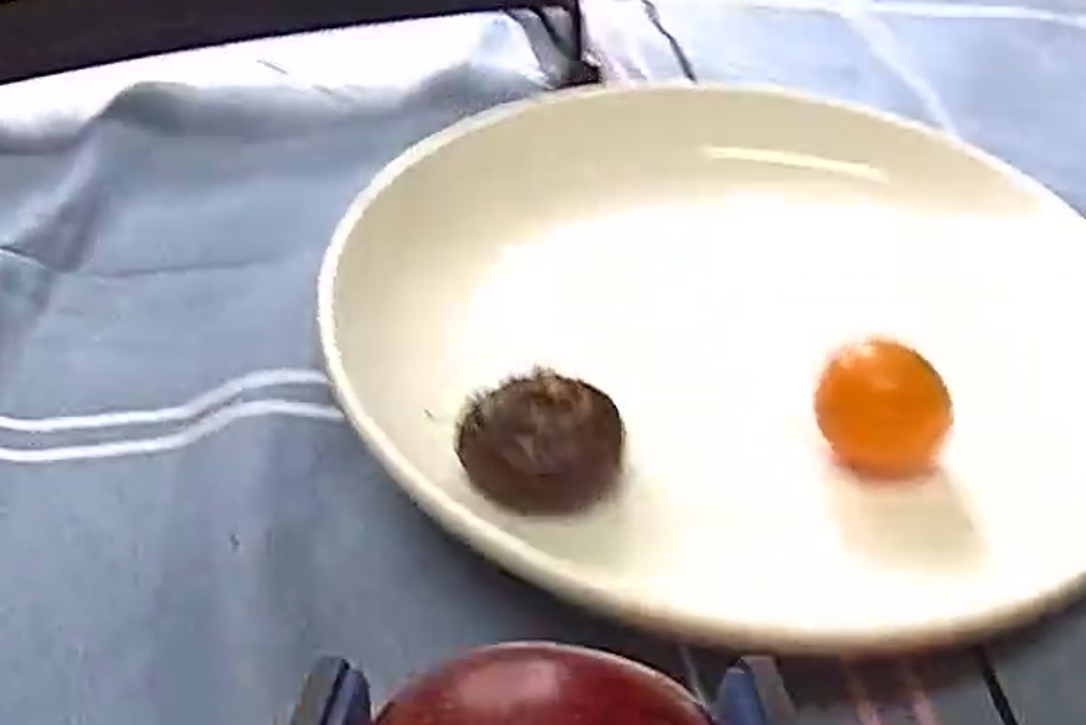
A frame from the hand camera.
**How far does the dark brown wrinkled round fruit seen at 540,442 lie from the point of view of this shot (mm)?**
269 millimeters.

**Depth to the white plate seen at 679,248, please. I need it in mm.**
370 millimeters.

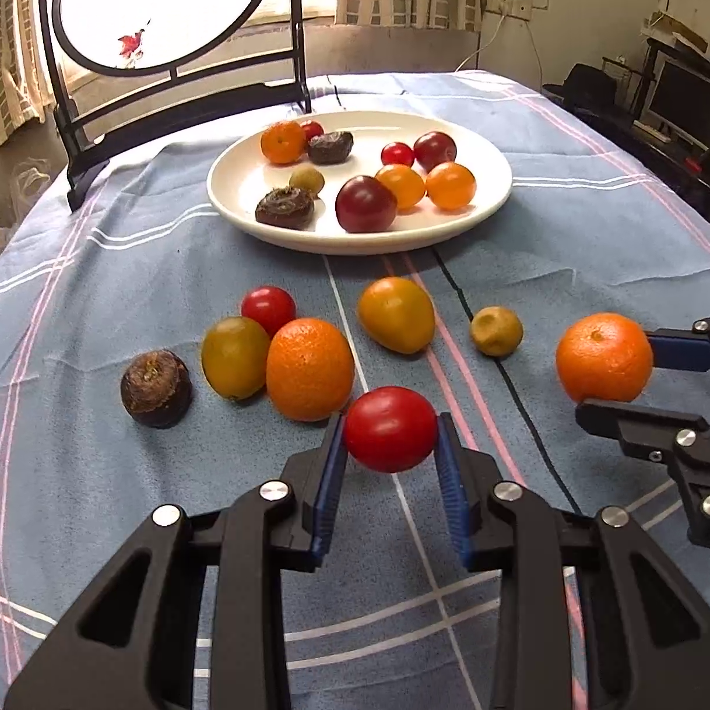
**How far does the white plate seen at 241,176 lie from the point of view of this shot (mm)?**
278 millimeters.

**Depth to the red tomato seen at 389,429, please. I need it in mm.**
104 millimeters.

